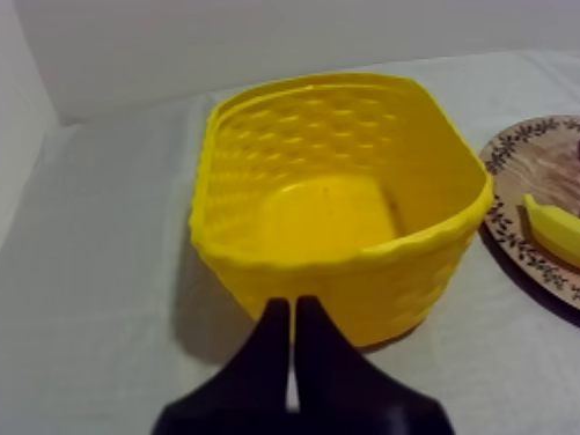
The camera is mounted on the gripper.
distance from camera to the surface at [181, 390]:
30 cm
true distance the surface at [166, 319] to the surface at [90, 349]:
7 cm
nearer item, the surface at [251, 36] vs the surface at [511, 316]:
The surface at [511, 316]
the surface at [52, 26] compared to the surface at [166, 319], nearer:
The surface at [166, 319]
